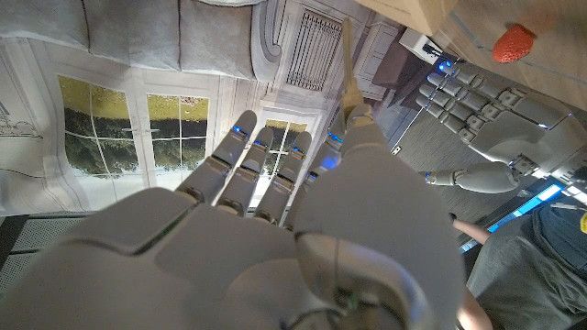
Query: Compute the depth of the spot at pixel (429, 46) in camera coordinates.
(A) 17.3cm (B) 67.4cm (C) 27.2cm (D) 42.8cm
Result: (B) 67.4cm
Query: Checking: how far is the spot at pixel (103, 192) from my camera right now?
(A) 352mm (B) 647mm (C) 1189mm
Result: (B) 647mm
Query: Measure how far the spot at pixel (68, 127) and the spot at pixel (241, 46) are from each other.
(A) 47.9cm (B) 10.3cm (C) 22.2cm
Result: (A) 47.9cm
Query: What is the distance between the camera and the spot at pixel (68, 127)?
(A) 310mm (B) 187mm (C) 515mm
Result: (C) 515mm
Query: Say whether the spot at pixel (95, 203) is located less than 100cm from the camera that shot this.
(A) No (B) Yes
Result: (B) Yes
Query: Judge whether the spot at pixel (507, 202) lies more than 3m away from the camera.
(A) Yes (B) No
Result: (B) No
